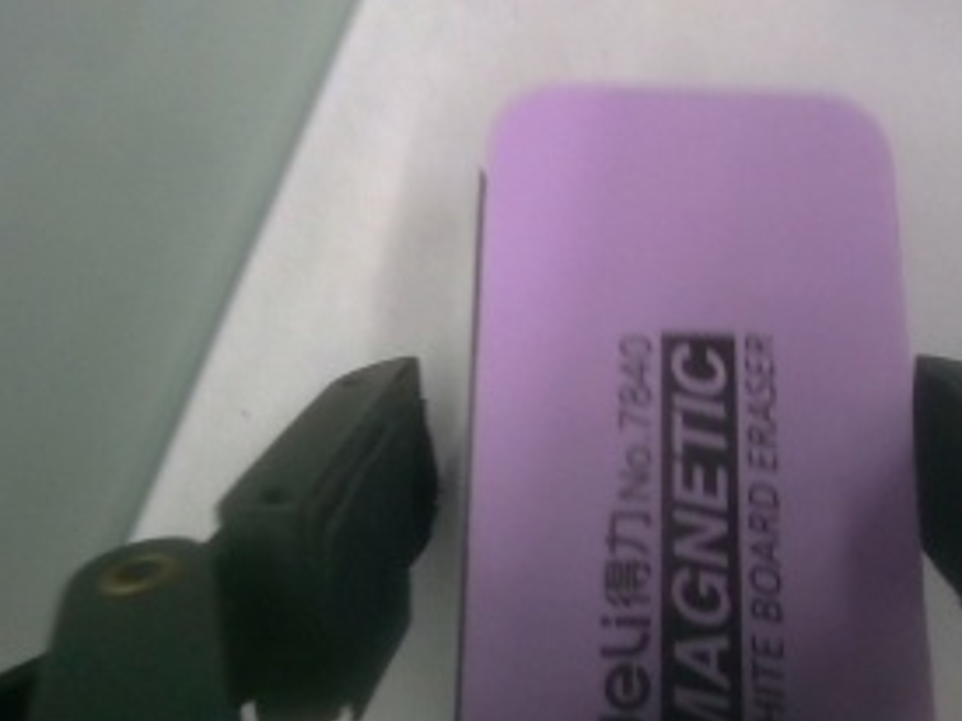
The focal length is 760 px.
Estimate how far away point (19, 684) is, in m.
0.06
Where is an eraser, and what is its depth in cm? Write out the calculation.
Location: (697, 621)
Edge pixels: (474, 434), (907, 434)
Apparent size = 907 - 474 = 433 px
Actual size ≈ 4.7 cm
Depth = focal length × actual size / apparent size = 760 × 4.7 / 433 = 8.2 cm
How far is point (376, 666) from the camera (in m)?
0.07
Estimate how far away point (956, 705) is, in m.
0.11
